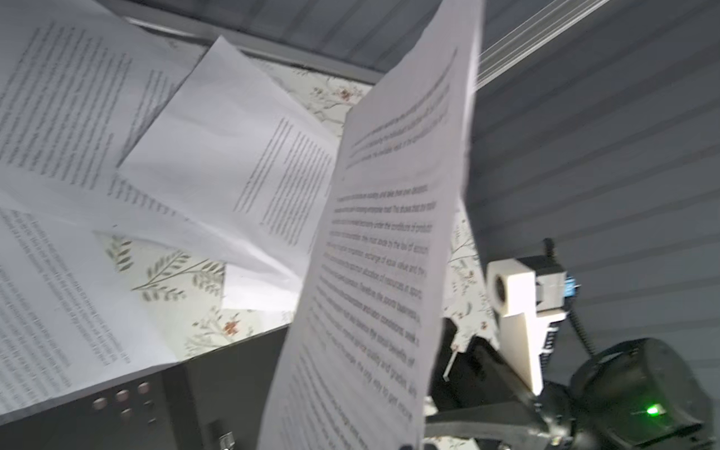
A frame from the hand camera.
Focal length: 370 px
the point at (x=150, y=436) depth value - 13.3 inches
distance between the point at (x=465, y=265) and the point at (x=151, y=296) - 19.3 inches
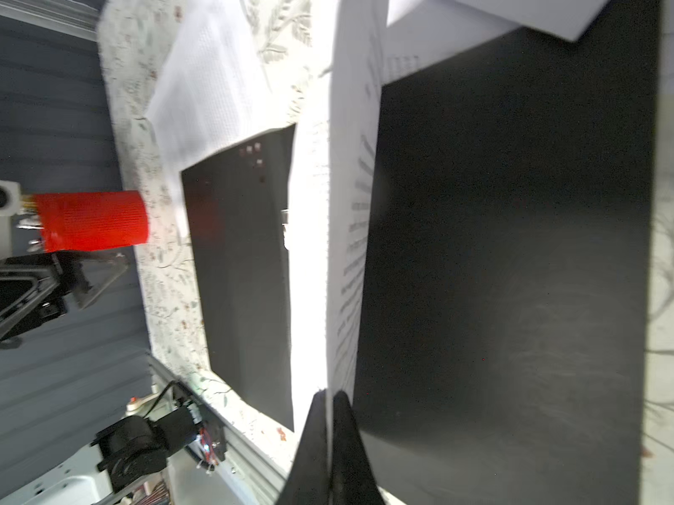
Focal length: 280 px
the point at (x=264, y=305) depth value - 12.8 inches
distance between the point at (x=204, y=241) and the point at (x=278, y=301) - 6.7 inches
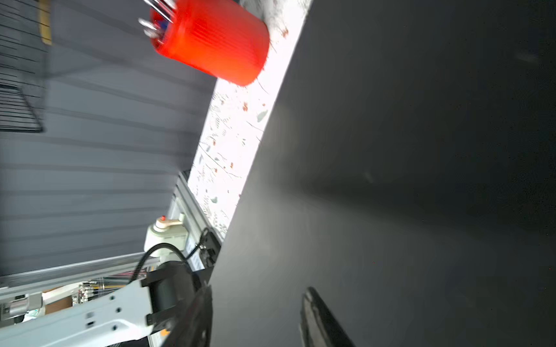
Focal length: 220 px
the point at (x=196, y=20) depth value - 10.5 inches
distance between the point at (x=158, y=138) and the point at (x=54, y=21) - 9.7 inches
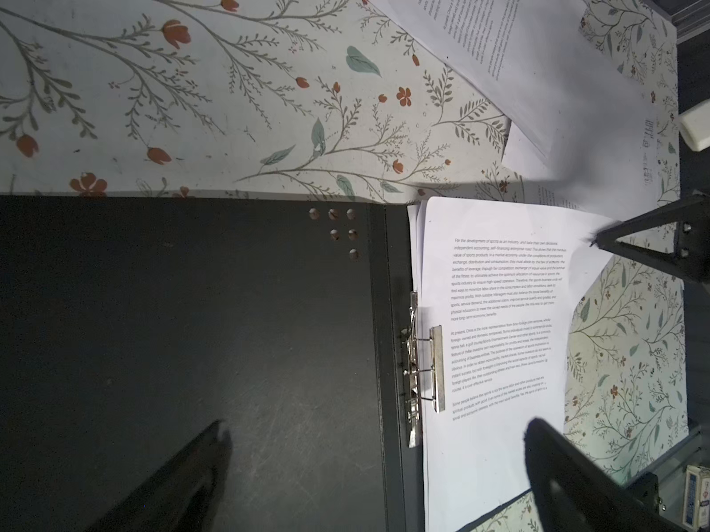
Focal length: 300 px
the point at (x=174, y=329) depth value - 7.6 inches
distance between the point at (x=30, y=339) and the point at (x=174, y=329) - 2.5 inches
